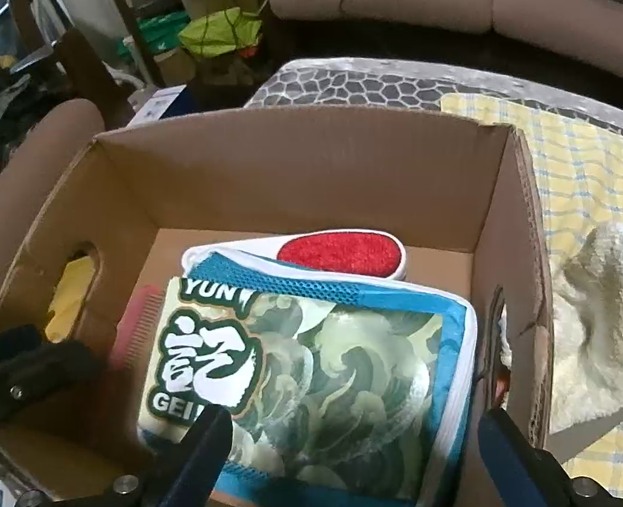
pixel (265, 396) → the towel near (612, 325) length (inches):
9
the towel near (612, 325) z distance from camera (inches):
7
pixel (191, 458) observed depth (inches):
3
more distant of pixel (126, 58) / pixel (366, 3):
pixel (126, 58)
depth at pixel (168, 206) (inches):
14
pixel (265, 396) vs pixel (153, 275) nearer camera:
pixel (265, 396)
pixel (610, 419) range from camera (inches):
7
